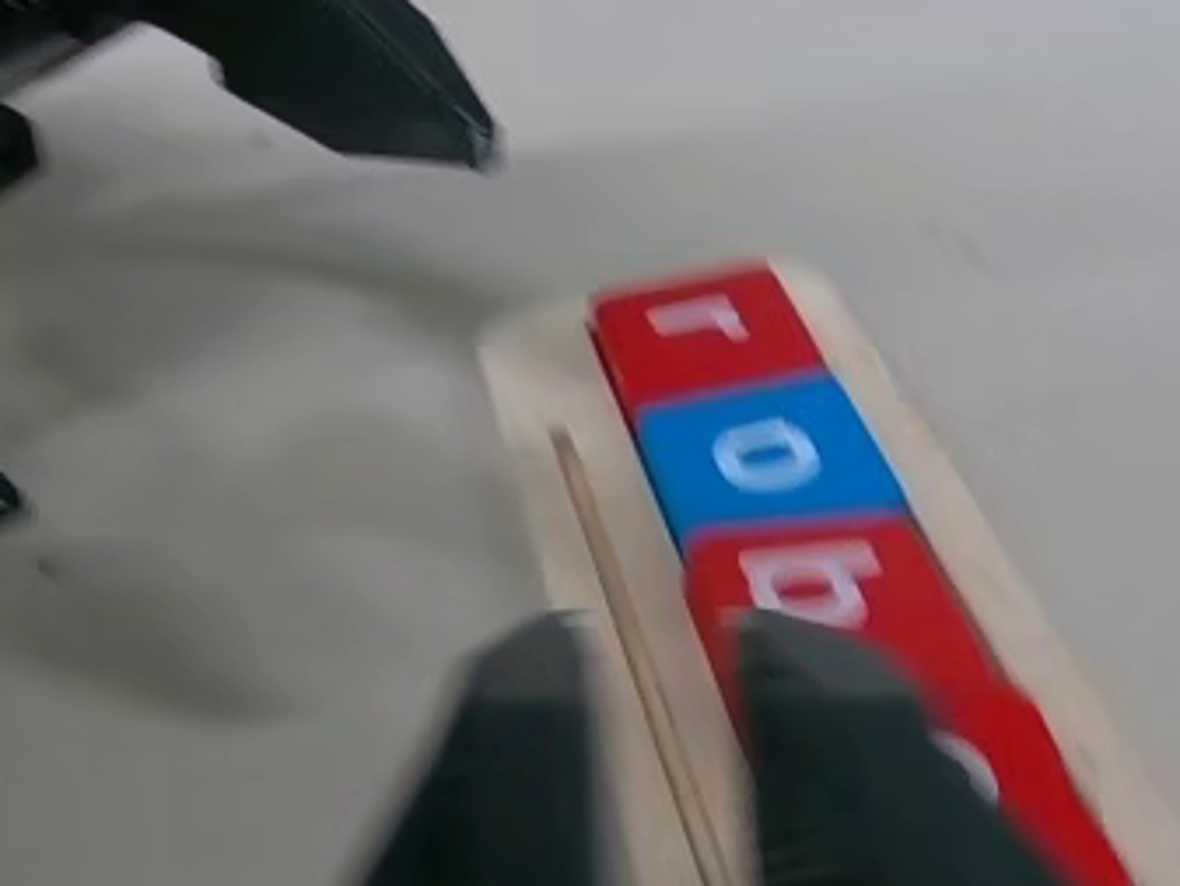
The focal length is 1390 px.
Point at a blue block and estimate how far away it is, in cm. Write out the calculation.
Pixel: (758, 453)
Edge pixels: (652, 481), (873, 441)
Apparent size = √((873 − 652)² + (481 − 441)²) = 225 px
True size ≈ 3.2 cm
Depth = focal length × true size ÷ apparent size = 1390 × 3.2 ÷ 225 = 19.8 cm
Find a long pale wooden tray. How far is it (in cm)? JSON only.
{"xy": [586, 495], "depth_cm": 20.4}
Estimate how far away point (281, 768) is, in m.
0.179
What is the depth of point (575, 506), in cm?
20.3
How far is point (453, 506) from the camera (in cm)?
21.1
